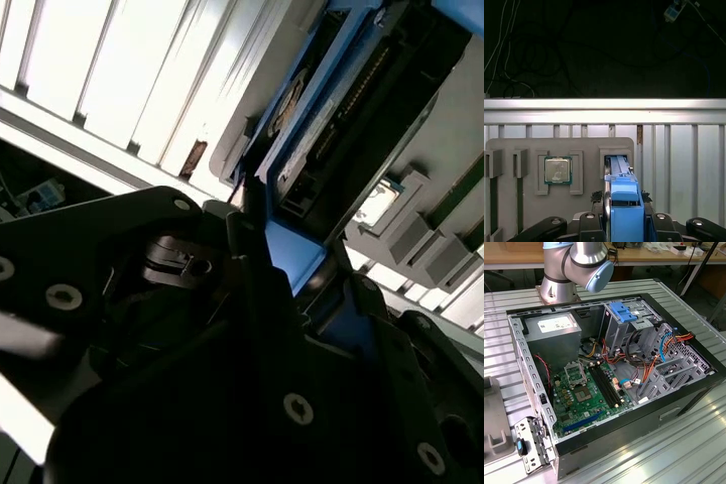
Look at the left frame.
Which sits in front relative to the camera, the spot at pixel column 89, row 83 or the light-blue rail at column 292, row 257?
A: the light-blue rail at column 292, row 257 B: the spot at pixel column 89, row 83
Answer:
A
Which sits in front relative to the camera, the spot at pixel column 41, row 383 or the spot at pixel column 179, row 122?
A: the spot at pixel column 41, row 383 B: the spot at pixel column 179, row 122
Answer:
A
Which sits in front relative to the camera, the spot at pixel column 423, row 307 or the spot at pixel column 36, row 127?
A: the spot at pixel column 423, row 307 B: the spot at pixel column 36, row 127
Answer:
B
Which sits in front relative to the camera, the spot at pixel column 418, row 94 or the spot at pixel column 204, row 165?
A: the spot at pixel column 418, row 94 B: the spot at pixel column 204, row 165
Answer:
A
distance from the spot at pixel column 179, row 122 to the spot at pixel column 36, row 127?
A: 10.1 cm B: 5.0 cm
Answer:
A
